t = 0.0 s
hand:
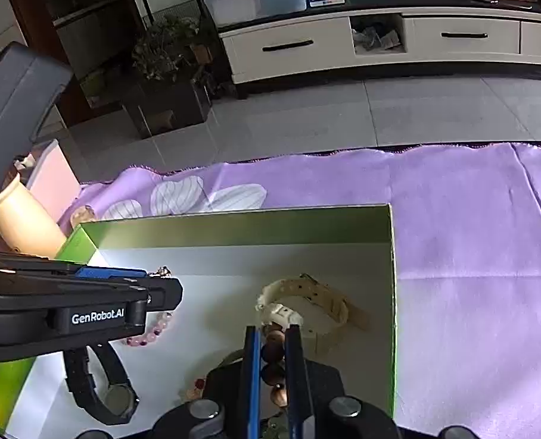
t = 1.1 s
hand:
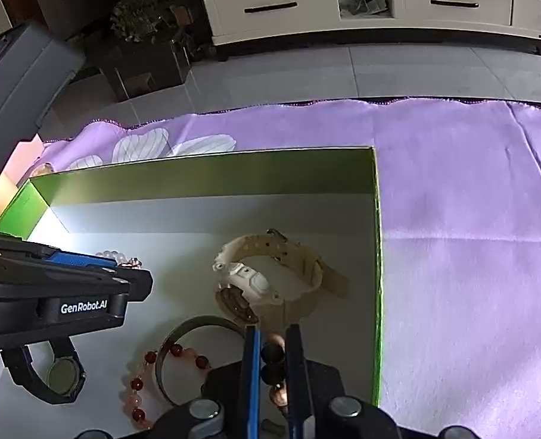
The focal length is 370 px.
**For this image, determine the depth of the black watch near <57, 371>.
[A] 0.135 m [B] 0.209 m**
B

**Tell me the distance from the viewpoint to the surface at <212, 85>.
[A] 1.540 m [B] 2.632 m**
A

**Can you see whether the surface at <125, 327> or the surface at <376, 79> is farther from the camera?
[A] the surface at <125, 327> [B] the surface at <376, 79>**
B

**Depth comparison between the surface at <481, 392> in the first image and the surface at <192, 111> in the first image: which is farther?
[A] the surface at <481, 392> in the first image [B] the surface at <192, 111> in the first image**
B

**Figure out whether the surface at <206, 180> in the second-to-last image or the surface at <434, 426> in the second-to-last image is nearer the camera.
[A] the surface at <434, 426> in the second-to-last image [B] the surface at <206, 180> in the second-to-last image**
A

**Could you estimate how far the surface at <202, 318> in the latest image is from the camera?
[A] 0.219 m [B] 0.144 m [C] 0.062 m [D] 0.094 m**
A

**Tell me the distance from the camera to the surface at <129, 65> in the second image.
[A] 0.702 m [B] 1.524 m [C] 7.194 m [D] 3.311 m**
B

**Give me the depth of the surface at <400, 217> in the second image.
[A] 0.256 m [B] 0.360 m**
A

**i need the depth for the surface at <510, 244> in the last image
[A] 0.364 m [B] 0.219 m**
B

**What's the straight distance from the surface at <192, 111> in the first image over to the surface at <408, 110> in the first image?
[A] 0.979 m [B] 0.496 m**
A

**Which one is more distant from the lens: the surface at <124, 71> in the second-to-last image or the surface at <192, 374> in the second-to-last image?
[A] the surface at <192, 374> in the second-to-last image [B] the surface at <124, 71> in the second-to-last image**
B

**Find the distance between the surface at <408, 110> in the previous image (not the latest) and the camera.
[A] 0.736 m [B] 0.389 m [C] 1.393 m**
C

